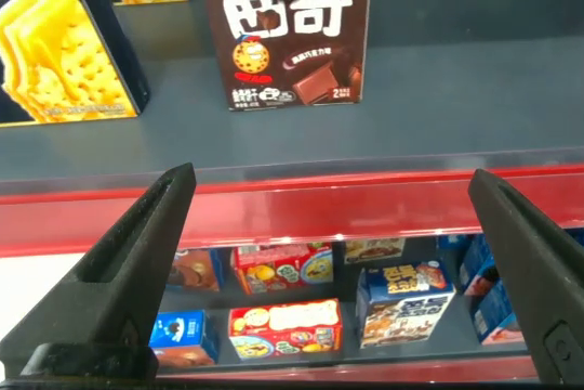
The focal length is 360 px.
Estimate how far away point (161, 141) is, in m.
0.231
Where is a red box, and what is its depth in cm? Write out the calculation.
Location: (293, 328)
Endpoints: (229, 335), (341, 324)
Size in the image = √((341 - 229)² + (335 - 324)²) = 113 px
Physical size ≈ 15.6 cm
Distance from the camera = focal length · physical size / size in the image = 360 · 15.6 / 113 = 49.7 cm
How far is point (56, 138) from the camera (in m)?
0.237
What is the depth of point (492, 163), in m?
0.211
